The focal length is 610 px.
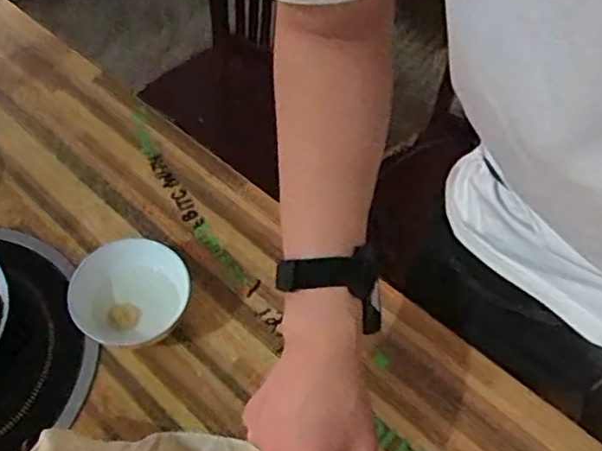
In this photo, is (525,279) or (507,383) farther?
(507,383)

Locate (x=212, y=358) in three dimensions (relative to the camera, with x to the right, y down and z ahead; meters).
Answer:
(-0.086, 0.129, 0.580)

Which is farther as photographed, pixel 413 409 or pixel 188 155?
pixel 188 155

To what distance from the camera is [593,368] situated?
618mm

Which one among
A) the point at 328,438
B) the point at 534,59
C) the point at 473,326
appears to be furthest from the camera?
the point at 473,326

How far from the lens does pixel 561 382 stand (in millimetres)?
620

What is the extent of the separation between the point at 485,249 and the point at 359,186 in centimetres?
13.1

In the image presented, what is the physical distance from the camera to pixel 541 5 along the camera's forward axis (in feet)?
0.906

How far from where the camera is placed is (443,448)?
21.48 inches

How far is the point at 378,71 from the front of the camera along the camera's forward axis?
1.465 ft

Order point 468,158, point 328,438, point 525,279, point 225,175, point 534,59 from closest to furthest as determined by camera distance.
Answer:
point 534,59
point 328,438
point 525,279
point 468,158
point 225,175

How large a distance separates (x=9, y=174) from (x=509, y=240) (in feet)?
1.804

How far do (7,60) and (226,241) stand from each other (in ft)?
1.313

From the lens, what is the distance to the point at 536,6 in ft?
0.911

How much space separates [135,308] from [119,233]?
118 mm

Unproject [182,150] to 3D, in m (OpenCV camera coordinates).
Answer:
(-0.142, -0.089, 0.734)

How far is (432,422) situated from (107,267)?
1.099ft

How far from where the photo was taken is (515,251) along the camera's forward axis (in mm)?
485

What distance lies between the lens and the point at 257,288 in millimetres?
629

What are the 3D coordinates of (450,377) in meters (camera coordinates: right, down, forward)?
(0.138, 0.144, 0.588)

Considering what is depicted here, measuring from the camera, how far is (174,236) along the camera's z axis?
0.663 m

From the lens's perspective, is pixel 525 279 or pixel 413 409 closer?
pixel 525 279

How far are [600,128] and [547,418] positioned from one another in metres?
0.367
